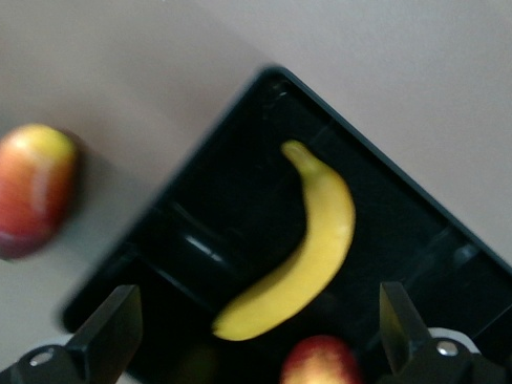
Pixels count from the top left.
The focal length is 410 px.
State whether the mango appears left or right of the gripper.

Pretty sure it's left.

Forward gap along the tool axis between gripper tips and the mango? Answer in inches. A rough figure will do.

6 inches ahead.

